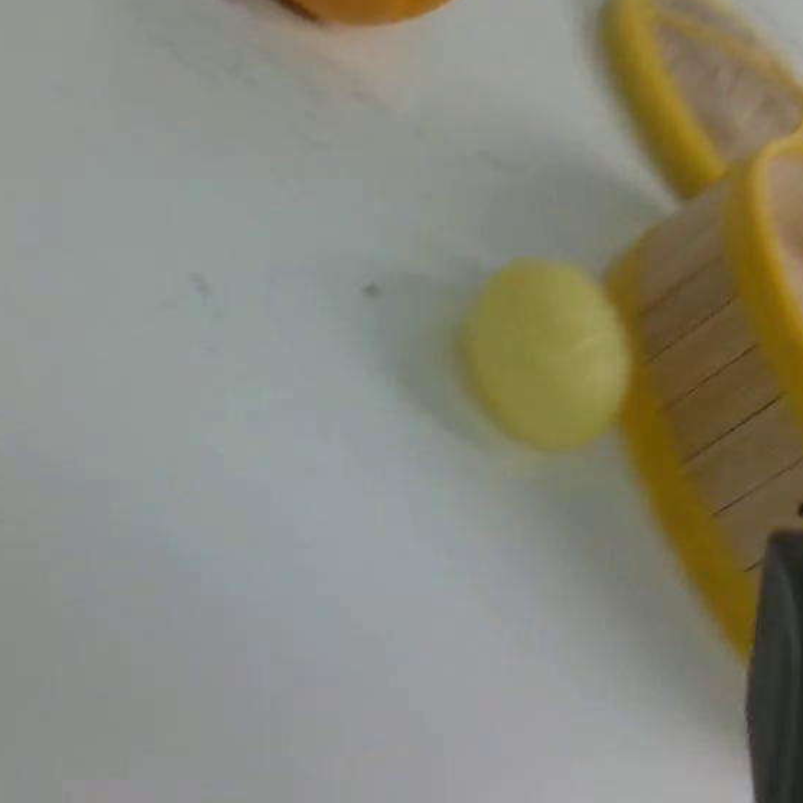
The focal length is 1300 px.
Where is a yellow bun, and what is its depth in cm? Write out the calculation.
Pixel: (548, 353)
Opposite edges: (495, 276), (599, 432)
Size in pixels = √((599 − 495)² + (432 − 276)²) = 187 px
True size ≈ 5.1 cm
Depth = focal length × true size / size in pixels = 1300 × 5.1 / 187 = 35.5 cm
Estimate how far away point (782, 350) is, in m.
0.378
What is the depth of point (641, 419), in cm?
40.4
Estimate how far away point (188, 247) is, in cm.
30.5
